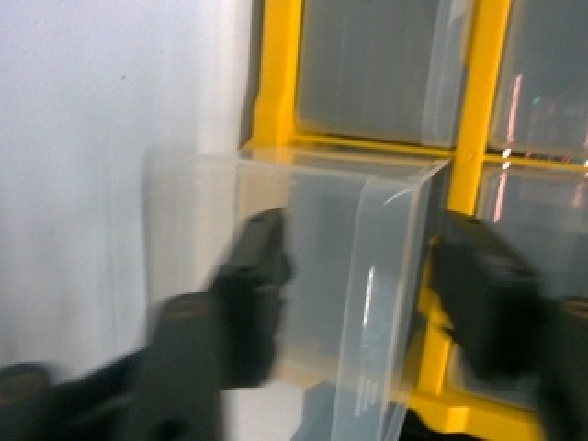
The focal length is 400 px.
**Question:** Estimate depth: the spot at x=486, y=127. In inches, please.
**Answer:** 7 inches

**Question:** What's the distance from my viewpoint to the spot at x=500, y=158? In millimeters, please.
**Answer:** 171 millimeters

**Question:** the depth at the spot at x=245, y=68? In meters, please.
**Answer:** 0.20 meters

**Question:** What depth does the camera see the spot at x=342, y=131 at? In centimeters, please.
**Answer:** 20 centimeters

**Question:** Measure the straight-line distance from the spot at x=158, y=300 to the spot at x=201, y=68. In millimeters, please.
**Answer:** 101 millimeters

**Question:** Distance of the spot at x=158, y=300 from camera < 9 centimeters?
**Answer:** no

